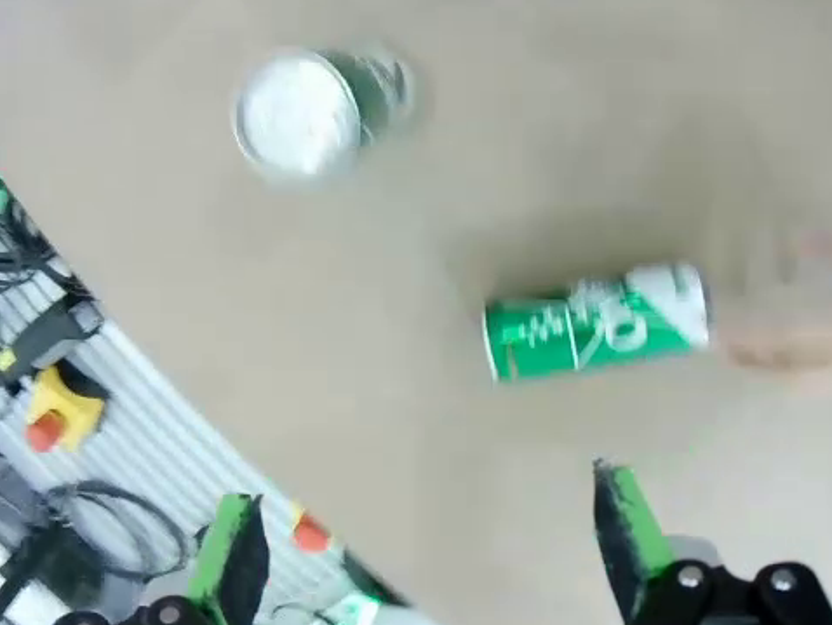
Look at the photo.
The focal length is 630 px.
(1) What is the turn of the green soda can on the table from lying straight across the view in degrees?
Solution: 15 degrees
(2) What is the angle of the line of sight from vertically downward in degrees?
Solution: 27 degrees
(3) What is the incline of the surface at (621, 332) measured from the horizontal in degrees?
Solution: 14 degrees
